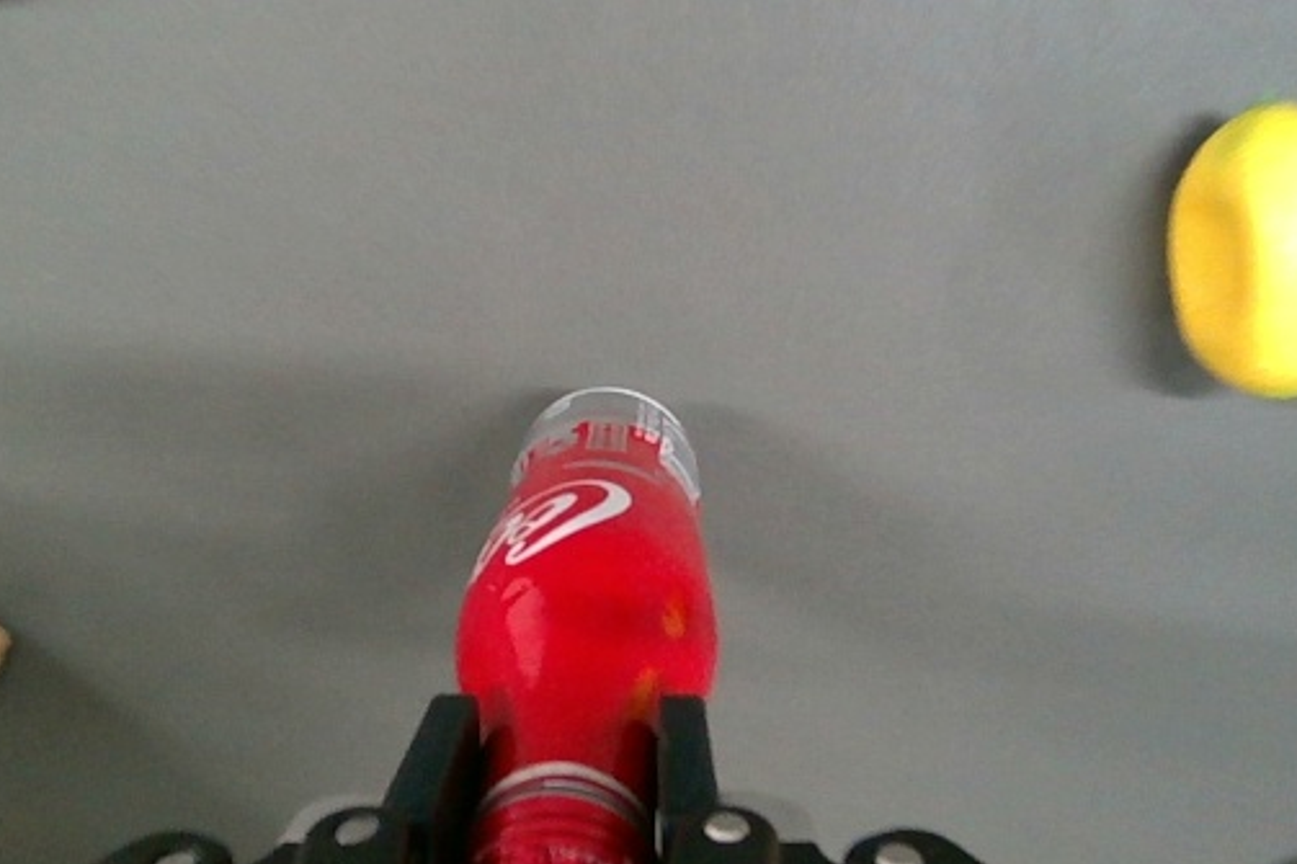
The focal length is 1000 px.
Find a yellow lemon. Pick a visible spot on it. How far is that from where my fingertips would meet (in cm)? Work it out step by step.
Where the fingertips would meet: pixel (553, 752), depth ≈ 15.5 cm
Yellow lemon: pixel (1282, 210), depth ≈ 27.0 cm
Forward = object depth - fingertip depth = 27.0 - 15.5 = 11.5 cm
Right of the fingertips ≈ 19.3 cm
Down from the fingertips ≈ -10.8 cm
Straight-line distance = √(forward² + right² + down²) = √(11.5² + 19.3² + (-10.8)²) = 24.9 cm
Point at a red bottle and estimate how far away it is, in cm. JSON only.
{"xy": [589, 622], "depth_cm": 16.0}
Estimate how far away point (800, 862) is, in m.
0.109
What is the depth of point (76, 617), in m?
0.369
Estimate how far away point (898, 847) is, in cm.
10.2
